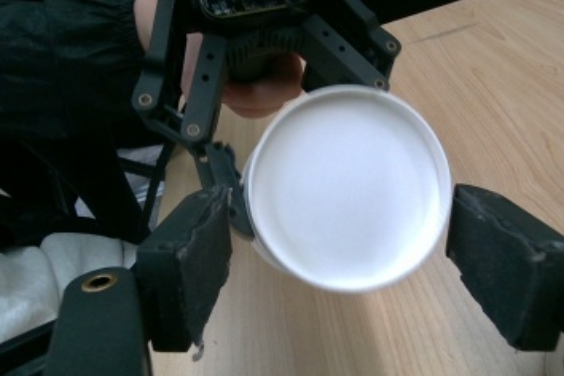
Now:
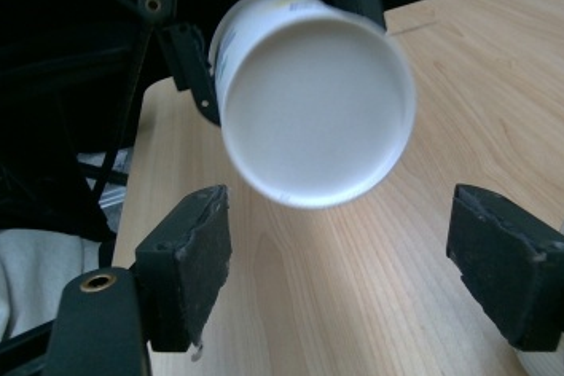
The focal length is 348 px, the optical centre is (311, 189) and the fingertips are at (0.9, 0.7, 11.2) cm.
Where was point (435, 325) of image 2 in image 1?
[465, 355]
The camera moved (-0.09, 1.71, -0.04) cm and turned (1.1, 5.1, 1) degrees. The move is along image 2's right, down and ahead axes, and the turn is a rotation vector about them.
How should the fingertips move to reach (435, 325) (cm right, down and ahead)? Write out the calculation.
Match in image 1: (465, 355)
Lens distortion: small
Without the rotation = (465, 355) rotated by (-1.1, -5.1, -1) degrees = (433, 355)
Parallax in y = 355 − 325 = 30 px
Pixels from centre = 355 − 189 = 166 px
Depth = (focal length × move down − pixels from centre × move ahead) ÷ parallax = (348 × 1.71 − 166 × (-0.04)) ÷ 30 = (595.08 − (-6.64)) ÷ 30 = 601.72 ÷ 30 = 20.1 cm
Right of the camera = (x − centre x) × depth ÷ focal length = (435 − 311) × 20.1 ÷ 348 = 7.2 cm
Down from the camera = (y − centre y) × depth ÷ focal length = (325 − 189) × 20.1 ÷ 348 = 7.9 cm
Offset = (right, down, depth) − fingertips = (7.2, 7.9, 20.1) − (0.9, 0.7, 11.2) = (6.3, 7.2, 8.9) cm
Between the fingers? no
